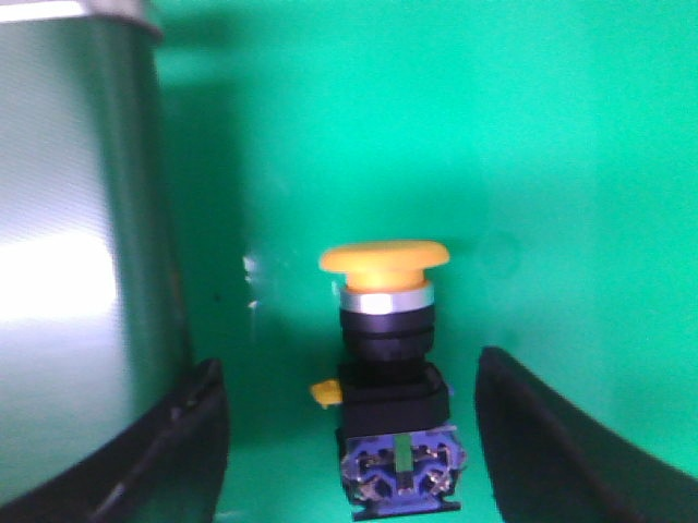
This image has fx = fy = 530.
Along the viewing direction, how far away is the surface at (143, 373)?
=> 11.5cm
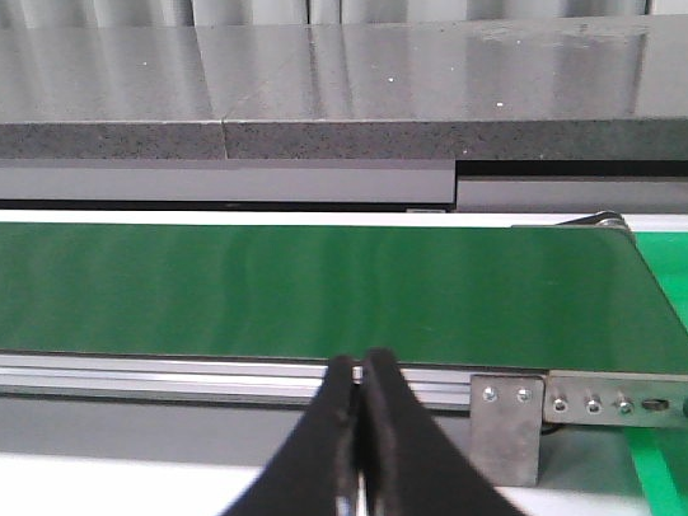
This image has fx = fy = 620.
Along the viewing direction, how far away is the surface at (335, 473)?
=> 7.7cm
